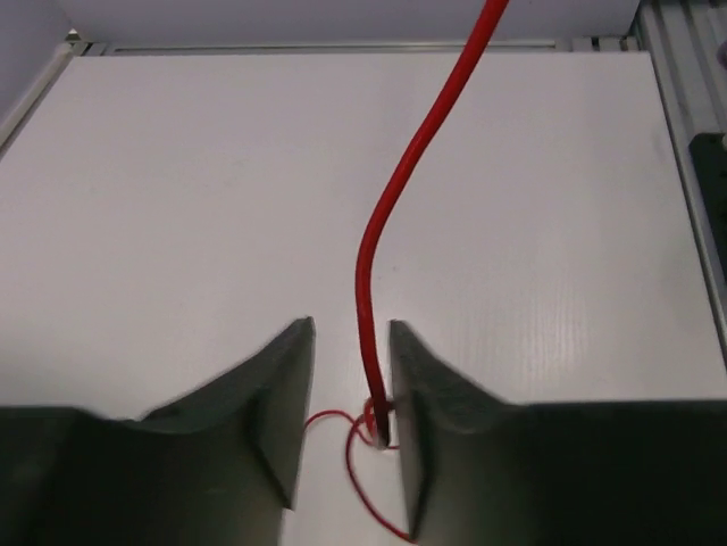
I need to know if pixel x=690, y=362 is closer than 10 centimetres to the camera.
nope
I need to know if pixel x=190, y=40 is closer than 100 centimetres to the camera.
yep
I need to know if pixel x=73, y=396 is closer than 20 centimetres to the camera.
nope
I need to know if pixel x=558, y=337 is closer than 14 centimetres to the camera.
nope
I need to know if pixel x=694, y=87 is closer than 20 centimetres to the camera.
nope
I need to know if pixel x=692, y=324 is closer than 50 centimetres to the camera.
yep
